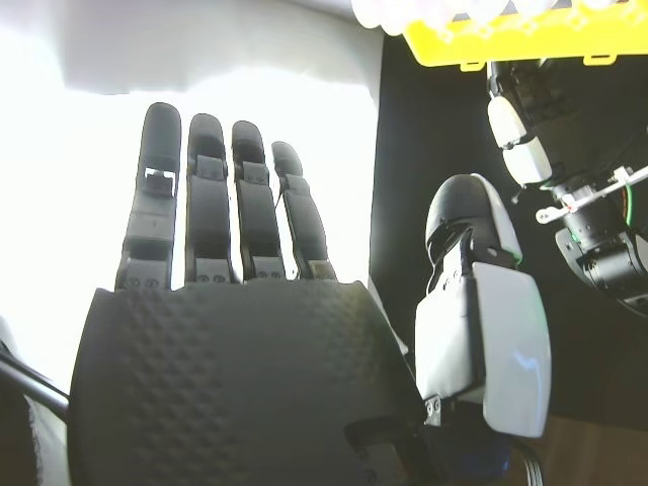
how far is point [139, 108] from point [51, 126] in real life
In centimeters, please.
8.3 centimeters.
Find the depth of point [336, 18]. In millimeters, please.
464 millimeters.
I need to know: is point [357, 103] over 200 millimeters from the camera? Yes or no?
Yes.
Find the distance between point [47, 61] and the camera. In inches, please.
10.7 inches.
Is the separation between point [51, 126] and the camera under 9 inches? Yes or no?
No.
